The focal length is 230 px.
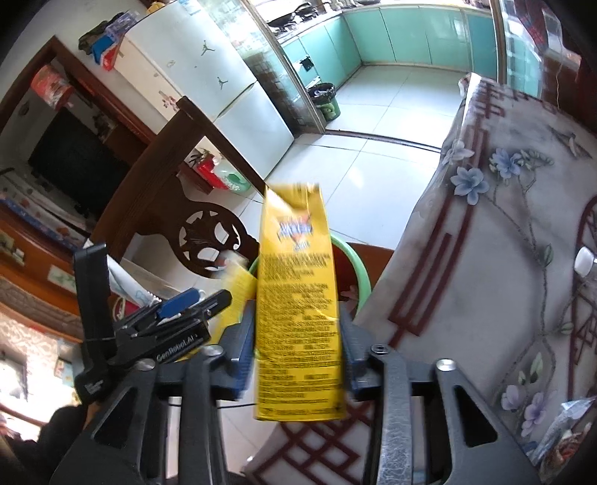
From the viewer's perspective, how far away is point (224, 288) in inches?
9.17

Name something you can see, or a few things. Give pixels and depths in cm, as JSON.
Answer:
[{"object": "yellow drink carton", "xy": [297, 317], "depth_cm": 9.6}]

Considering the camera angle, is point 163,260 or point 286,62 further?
point 163,260

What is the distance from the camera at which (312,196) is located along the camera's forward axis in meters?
0.125

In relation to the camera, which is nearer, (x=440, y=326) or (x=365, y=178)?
(x=440, y=326)

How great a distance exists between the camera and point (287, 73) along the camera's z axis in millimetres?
1226

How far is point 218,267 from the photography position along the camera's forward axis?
0.516 meters

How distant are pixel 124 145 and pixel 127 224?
7.143 ft

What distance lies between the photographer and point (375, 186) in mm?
1204

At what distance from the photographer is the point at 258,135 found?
1.452m

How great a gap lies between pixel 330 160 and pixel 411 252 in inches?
52.94

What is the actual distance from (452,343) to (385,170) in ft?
4.057

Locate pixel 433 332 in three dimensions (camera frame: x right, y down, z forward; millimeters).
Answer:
(142, 90, 191)

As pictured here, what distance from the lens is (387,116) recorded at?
142.7 cm

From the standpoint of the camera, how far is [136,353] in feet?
0.379

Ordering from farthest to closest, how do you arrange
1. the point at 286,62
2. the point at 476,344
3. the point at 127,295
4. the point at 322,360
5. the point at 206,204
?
the point at 286,62 → the point at 206,204 → the point at 127,295 → the point at 476,344 → the point at 322,360

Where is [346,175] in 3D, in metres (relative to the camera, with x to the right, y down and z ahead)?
(0.317, -0.423, 1.332)

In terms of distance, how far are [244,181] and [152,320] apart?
61.39 inches
